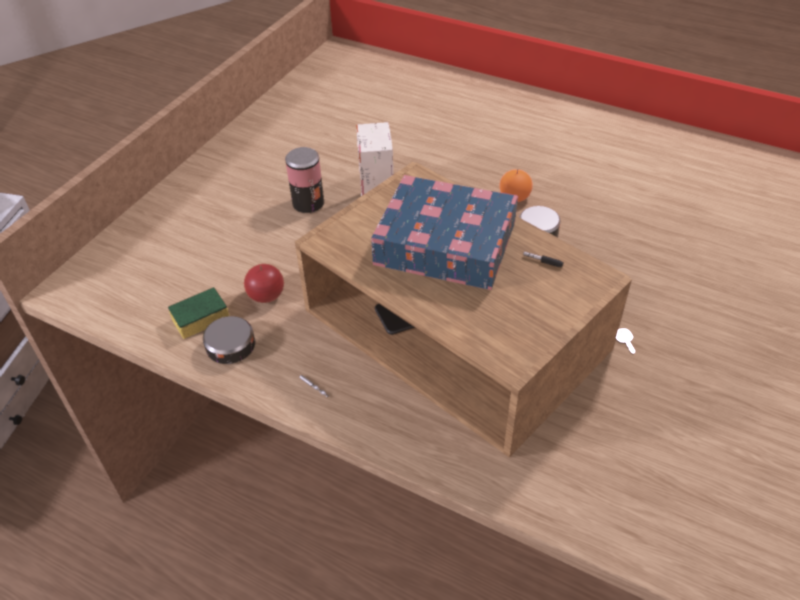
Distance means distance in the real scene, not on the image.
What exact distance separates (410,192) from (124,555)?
3.868ft

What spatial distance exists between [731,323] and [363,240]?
0.66 meters

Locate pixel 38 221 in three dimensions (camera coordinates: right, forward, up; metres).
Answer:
(-0.654, 1.430, 0.142)

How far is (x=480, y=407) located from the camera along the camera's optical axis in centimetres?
124.9

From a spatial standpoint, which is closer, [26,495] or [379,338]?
[379,338]

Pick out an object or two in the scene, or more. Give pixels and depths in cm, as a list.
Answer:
- box [445, 231]: 121.8 cm
- can [305, 180]: 153.9 cm

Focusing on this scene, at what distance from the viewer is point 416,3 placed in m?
3.77

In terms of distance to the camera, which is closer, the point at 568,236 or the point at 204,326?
the point at 204,326

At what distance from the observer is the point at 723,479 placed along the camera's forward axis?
1.16 m

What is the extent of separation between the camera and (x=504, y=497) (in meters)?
1.15

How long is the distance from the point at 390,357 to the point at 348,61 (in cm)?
99.4

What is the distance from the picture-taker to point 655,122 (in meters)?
1.80

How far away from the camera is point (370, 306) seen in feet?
4.61

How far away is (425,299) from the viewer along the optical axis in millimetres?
1201

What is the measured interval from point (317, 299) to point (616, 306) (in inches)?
20.30

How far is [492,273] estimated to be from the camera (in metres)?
1.18

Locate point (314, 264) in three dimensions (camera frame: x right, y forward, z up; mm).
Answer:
(-146, 1350, 61)
